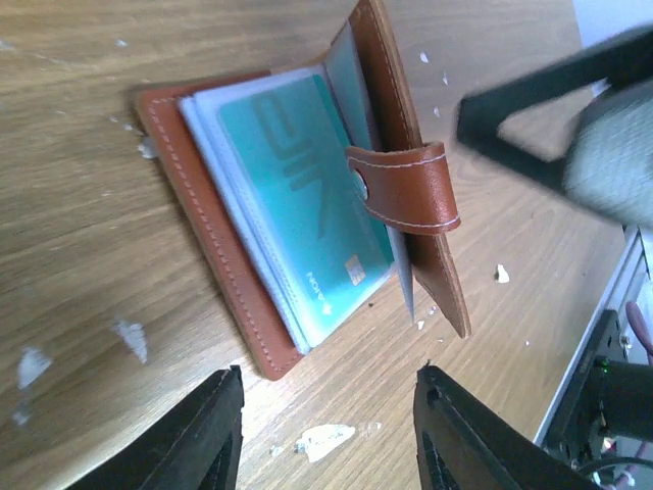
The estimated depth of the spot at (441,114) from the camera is 0.239 m.
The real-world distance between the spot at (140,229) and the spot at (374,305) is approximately 0.108 m.
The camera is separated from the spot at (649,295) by 0.556 m.
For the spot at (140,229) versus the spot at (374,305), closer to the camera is the spot at (140,229).
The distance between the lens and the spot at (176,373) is 0.124 m.
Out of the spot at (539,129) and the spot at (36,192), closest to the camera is the spot at (36,192).
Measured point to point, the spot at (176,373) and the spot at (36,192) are 0.064 m apart.
